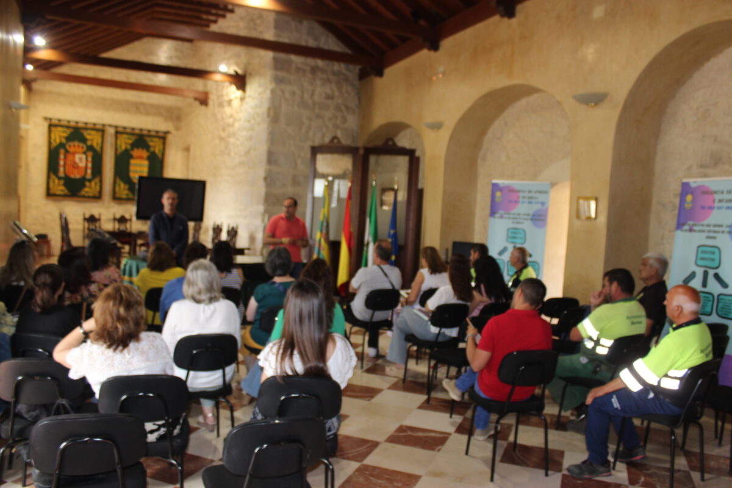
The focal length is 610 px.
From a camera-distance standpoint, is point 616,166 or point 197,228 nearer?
point 616,166

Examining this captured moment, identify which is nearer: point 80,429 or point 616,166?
point 80,429

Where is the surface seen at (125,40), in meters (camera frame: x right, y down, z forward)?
(-5.16, -4.36, 13.06)

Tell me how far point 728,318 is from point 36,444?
4.71 m

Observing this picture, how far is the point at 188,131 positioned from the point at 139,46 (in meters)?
2.12

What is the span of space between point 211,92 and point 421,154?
16.8 feet

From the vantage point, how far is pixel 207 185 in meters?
12.6

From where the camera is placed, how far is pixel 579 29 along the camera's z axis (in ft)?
19.9

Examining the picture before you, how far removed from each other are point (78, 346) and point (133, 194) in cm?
1249

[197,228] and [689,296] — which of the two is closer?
[689,296]

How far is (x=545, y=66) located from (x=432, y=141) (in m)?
2.28

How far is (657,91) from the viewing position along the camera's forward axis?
18.6 ft

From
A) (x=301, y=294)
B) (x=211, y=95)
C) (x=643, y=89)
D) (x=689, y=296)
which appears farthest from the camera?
(x=211, y=95)

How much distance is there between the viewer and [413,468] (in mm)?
3316

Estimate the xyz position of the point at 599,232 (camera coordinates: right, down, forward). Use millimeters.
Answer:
(2222, -113, 5785)

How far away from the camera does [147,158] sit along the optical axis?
14.5 m

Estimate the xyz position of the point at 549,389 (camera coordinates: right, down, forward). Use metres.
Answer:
(1.29, 1.02, 4.28)

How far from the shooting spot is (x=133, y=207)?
47.1ft

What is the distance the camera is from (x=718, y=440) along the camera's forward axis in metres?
3.93

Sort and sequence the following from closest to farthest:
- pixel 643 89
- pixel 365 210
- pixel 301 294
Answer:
1. pixel 301 294
2. pixel 643 89
3. pixel 365 210

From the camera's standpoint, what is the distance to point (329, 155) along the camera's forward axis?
8.71m

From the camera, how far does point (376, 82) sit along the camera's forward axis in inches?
399

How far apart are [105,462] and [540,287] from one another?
2282 millimetres
